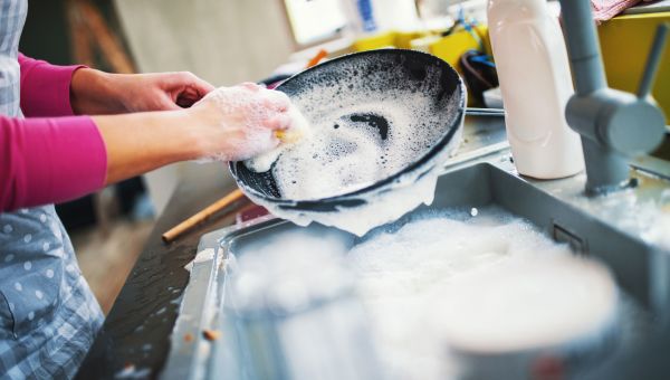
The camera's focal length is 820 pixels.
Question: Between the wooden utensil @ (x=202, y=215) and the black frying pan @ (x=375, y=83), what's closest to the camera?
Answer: the black frying pan

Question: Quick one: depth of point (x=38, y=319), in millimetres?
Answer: 928 millimetres

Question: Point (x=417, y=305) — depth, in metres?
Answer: 0.810 metres

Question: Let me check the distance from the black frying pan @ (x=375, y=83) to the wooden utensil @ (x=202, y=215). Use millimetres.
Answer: 326 millimetres

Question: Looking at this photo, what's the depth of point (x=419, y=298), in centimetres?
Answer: 81.8 centimetres

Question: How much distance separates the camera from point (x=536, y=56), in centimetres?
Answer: 82.0 centimetres

